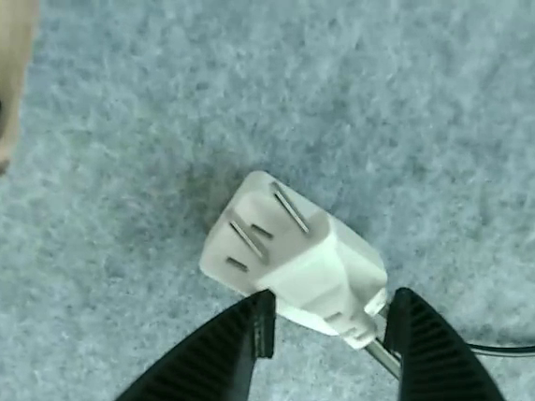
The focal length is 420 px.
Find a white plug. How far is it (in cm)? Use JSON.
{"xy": [271, 240], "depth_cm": 11.9}
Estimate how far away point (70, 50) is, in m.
0.110
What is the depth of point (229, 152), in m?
0.123
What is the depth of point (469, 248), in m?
0.141
